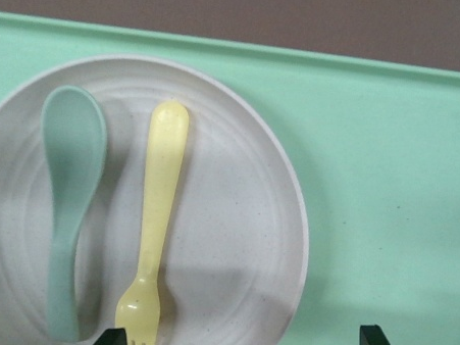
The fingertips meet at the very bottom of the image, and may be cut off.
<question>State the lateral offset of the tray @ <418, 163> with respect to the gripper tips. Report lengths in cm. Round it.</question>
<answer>right 10</answer>
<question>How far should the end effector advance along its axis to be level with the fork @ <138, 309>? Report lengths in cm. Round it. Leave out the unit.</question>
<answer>6</answer>
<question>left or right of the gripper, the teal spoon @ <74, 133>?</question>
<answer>left</answer>
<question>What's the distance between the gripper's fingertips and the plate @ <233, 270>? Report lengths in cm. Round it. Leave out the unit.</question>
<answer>7</answer>
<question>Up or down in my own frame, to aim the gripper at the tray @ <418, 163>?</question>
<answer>up</answer>
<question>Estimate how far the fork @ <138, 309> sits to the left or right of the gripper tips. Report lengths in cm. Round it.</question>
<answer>left 6</answer>
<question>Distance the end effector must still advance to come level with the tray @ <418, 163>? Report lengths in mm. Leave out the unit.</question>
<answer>68</answer>
